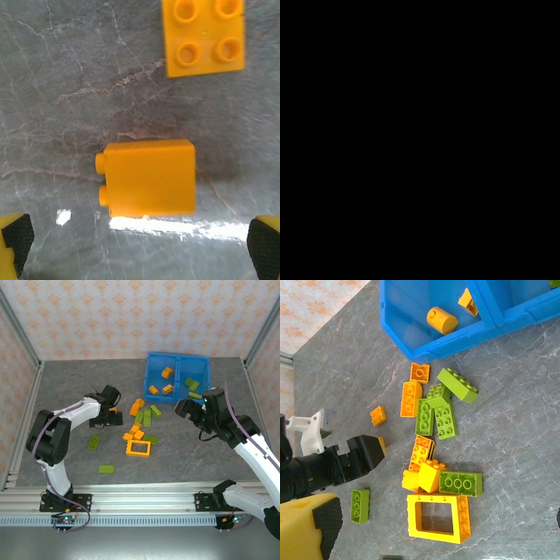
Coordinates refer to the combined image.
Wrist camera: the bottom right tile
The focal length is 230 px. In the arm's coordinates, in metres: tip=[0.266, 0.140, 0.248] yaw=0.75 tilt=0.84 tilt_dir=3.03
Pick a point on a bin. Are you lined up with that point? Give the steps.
Bin: at (452, 341)
Where the gripper would land if lowered straight down: (559, 468)
Error right in the picture ~ -0.120 m
Error up in the picture ~ 0.179 m
Picture right, in the arm's axes = (cos(yaw), sin(yaw)) = (cos(0.75), sin(0.75)) = (0.732, 0.682)
Picture up, in the arm's axes = (-sin(yaw), cos(yaw)) = (-0.682, 0.732)
Move = error right * picture right + error up * picture up = -0.120 * (0.732, 0.682) + 0.179 * (-0.682, 0.732) = (-0.210, 0.049) m
New position = tip + move = (0.266, 0.140) + (-0.210, 0.049) = (0.056, 0.189) m
Distance to move = sqrt((-0.210)**2 + 0.049**2) = 0.216 m
Lined up (within 0.02 m)? 0.216 >= 0.02, so no
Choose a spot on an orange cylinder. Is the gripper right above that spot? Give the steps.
Orange cylinder: at (441, 319)
Where the gripper would land if lowered straight down: (559, 468)
Error right in the picture ~ -0.153 m
Error up in the picture ~ 0.234 m
Picture right, in the arm's axes = (cos(yaw), sin(yaw)) = (cos(0.75), sin(0.75)) = (0.732, 0.682)
Picture up, in the arm's axes = (-sin(yaw), cos(yaw)) = (-0.682, 0.732)
Move = error right * picture right + error up * picture up = -0.153 * (0.732, 0.682) + 0.234 * (-0.682, 0.732) = (-0.272, 0.067) m
New position = tip + move = (0.266, 0.140) + (-0.272, 0.067) = (-0.006, 0.207) m
Distance to move = sqrt((-0.272)**2 + 0.067**2) = 0.280 m
Lined up (within 0.02 m)? 0.280 >= 0.02, so no
